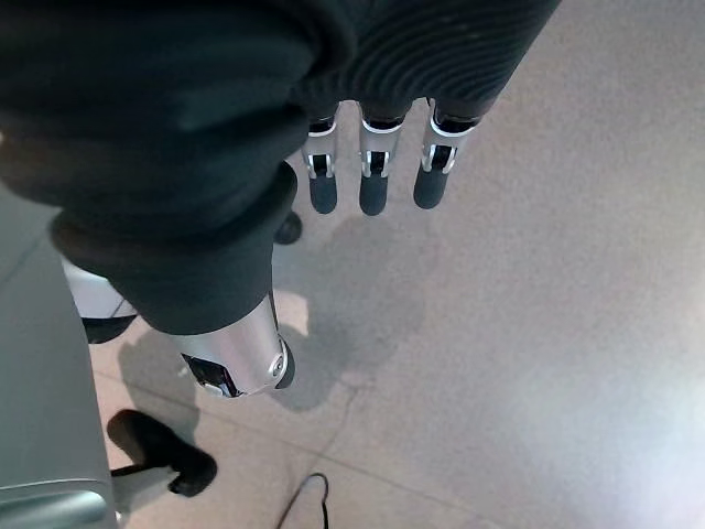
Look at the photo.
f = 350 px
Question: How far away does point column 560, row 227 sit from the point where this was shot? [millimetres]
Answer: 521 mm

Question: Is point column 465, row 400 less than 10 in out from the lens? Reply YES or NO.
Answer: NO

